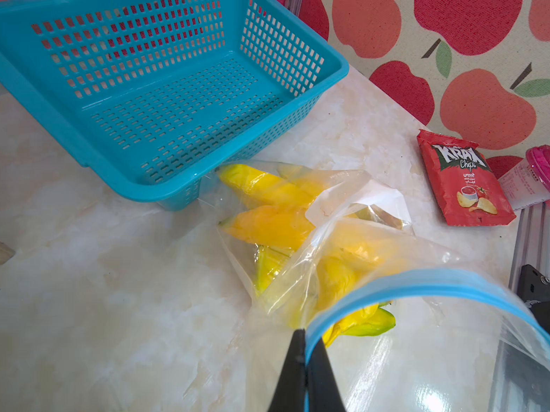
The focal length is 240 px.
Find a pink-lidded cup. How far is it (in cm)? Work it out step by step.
Location: (546, 176)
Edges: (534, 147), (546, 200)
Size in the image = sqrt((546 - 534)^2 + (200 - 147)^2) = 54 px
True size ≈ 9.1 cm
Distance = focal length * true size / size in the image = 240 * 9.1 / 54 = 40.4 cm
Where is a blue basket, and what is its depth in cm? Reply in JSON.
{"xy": [162, 86], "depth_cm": 37.1}
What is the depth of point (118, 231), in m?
0.27
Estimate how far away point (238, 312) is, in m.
0.27
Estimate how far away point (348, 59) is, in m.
0.64
